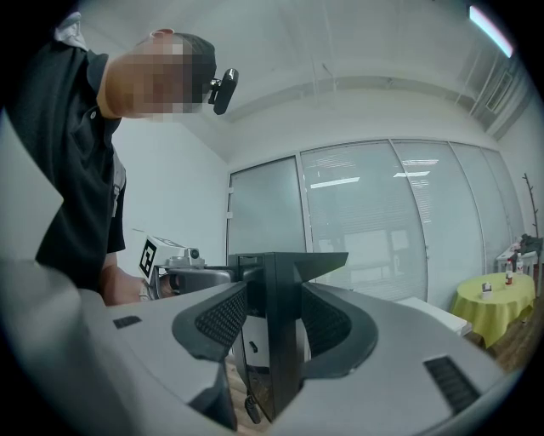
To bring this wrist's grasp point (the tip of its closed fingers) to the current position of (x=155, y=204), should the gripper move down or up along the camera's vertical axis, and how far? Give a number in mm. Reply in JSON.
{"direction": "up", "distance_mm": 152}

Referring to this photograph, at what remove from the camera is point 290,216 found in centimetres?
125.4

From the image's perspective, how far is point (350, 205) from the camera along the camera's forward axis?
107.4 cm

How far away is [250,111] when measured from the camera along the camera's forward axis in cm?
176.8

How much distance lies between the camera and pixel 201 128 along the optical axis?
53.59 inches

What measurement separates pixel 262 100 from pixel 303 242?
6.800ft

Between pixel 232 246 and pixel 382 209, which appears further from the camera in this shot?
pixel 232 246

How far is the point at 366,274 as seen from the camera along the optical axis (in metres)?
0.895

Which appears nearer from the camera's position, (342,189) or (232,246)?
(342,189)

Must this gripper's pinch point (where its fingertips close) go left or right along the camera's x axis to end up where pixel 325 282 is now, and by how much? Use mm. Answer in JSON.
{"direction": "right", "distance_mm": 467}

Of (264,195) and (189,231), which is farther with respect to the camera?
(264,195)

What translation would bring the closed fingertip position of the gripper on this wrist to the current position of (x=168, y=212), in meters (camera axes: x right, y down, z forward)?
(-0.832, -0.096, 0.769)

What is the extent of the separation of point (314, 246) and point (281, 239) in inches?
12.25

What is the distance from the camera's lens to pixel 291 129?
1.491 metres

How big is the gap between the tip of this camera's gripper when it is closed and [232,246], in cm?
140.4

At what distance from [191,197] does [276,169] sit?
95.7 centimetres

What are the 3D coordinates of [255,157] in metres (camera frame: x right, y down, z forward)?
(-0.221, -0.773, 1.565)

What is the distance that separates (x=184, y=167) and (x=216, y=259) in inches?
38.61

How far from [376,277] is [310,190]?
0.997 meters

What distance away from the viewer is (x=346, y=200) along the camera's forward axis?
109.6 cm

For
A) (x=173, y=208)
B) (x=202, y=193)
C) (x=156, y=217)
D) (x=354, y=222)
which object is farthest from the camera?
(x=202, y=193)

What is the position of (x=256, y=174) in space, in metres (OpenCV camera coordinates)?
(-0.200, -0.538, 1.530)

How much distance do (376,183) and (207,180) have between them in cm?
174.3

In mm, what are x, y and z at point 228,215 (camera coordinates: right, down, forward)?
(-541, -34, 1521)

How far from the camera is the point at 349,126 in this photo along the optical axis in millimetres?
1219

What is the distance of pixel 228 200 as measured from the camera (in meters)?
1.577

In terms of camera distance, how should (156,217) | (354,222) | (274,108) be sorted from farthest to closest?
(274,108)
(354,222)
(156,217)
